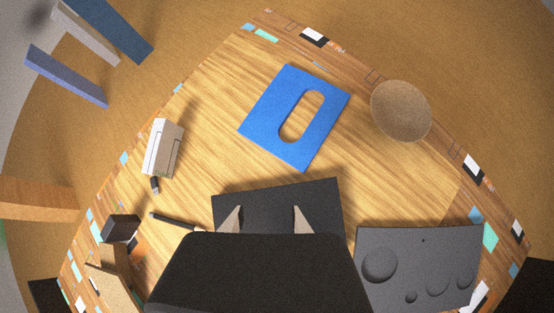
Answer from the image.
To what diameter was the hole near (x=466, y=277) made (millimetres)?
40

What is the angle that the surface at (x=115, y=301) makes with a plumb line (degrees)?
67

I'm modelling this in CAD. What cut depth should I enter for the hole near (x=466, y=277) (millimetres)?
5

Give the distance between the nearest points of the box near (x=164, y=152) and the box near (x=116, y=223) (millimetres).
91

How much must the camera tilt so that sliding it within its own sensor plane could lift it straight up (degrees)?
75

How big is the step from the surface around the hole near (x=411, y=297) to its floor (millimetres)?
6

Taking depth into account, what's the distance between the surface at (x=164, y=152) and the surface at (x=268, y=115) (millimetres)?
167

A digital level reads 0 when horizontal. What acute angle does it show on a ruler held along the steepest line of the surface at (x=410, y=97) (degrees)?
54

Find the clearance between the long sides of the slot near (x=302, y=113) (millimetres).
34

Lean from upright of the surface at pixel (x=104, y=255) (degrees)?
90

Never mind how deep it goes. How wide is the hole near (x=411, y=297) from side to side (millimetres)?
21

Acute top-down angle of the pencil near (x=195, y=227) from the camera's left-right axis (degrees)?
8

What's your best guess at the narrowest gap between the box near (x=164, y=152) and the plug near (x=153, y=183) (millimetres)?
9

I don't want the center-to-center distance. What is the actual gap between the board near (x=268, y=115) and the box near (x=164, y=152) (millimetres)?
101

